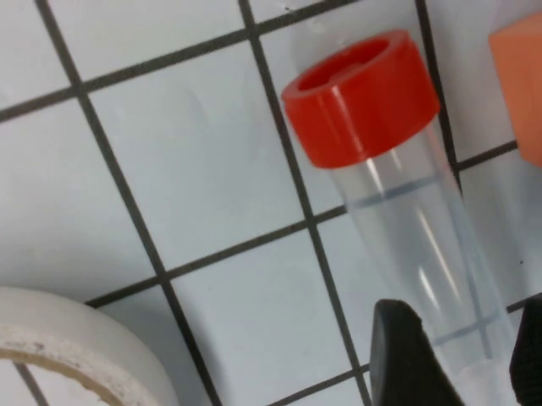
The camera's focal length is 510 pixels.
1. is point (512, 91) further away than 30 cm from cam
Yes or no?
no
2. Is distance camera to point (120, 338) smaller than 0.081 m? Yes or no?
no
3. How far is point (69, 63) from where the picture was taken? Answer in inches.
Its depth is about 4.7 in.
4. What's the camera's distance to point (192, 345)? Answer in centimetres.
Around 14.7 cm.
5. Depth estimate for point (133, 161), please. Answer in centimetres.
Maybe 12.8 cm.
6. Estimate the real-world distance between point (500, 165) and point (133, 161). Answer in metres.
I get 0.103 m.
